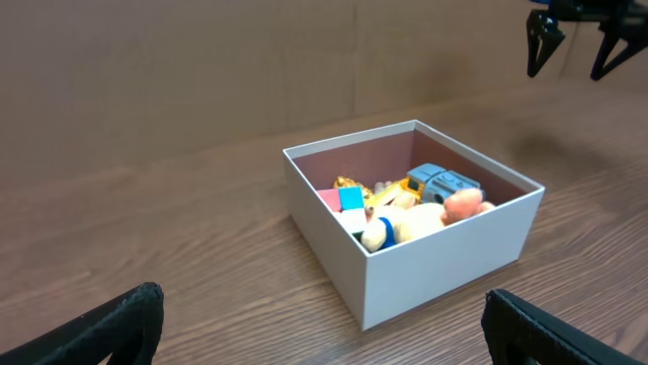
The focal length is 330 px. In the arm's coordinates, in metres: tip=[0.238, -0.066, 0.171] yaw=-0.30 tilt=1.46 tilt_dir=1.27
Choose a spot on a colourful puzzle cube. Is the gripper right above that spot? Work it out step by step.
Colourful puzzle cube: at (351, 199)
Where the gripper would land: below the picture
Gap right in the picture ≈ 0.027 m
Gap up in the picture ≈ 0.220 m
Picture right, in the arm's axes = (cos(yaw), sin(yaw)) = (cos(-0.30), sin(-0.30)) = (0.955, -0.296)
Picture up, in the arm's axes = (-sin(yaw), cos(yaw)) = (0.296, 0.955)
Move = gap right × picture right + gap up × picture up = 0.027 × (0.955, -0.296) + 0.220 × (0.296, 0.955) = (0.091, 0.202) m
New position = tip + move = (0.238, -0.066) + (0.091, 0.202) = (0.329, 0.136) m
Length of the move = √(0.091² + 0.202²) = 0.222 m
Lined up (within 0.02 m)? 0.222 ≥ 0.02, so no
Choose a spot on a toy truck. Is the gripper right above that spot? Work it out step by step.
Toy truck: at (432, 183)
Where the gripper would land: below the picture
Gap right in the picture ≈ 0.116 m
Gap up in the picture ≈ 0.238 m
Picture right, in the arm's axes = (cos(yaw), sin(yaw)) = (cos(-0.30), sin(-0.30)) = (0.955, -0.296)
Picture up, in the arm's axes = (-sin(yaw), cos(yaw)) = (0.296, 0.955)
Move = gap right × picture right + gap up × picture up = 0.116 × (0.955, -0.296) + 0.238 × (0.296, 0.955) = (0.181, 0.193) m
New position = tip + move = (0.238, -0.066) + (0.181, 0.193) = (0.419, 0.127) m
Length of the move = √(0.181² + 0.193²) = 0.265 m
Lined up (within 0.02 m)? 0.265 ≥ 0.02, so no
